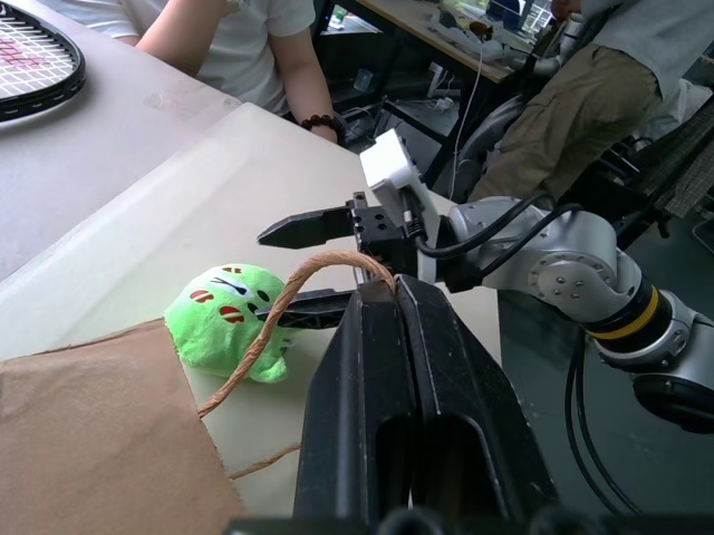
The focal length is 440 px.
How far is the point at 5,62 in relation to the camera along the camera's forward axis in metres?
0.391

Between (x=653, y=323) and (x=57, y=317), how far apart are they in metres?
0.384

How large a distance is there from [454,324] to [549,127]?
118.1 cm

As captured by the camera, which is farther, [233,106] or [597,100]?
[597,100]

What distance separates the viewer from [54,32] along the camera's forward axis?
455mm

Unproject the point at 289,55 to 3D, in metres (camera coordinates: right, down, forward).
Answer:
(-0.131, -0.411, 0.841)

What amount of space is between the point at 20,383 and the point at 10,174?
25.5 centimetres

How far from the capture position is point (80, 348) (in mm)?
154

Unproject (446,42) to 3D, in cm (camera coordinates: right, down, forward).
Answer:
(26.2, -66.2, 127.7)

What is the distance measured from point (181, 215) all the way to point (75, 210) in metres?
0.076

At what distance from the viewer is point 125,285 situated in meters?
0.299

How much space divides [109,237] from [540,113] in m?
1.091

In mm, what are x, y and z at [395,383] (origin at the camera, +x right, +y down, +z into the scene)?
(5, 17, 63)

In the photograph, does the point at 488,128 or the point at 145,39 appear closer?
the point at 145,39

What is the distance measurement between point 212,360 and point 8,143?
0.267m

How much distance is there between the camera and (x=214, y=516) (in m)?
0.133

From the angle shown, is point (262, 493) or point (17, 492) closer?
point (17, 492)

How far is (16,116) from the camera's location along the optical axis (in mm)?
357

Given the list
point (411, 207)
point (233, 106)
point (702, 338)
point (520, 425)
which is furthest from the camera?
point (233, 106)

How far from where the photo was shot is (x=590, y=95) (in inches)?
40.88

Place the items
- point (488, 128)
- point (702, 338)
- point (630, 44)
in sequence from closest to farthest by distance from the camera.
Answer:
point (702, 338) < point (630, 44) < point (488, 128)

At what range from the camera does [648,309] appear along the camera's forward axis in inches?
11.40

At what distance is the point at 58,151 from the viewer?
0.361m
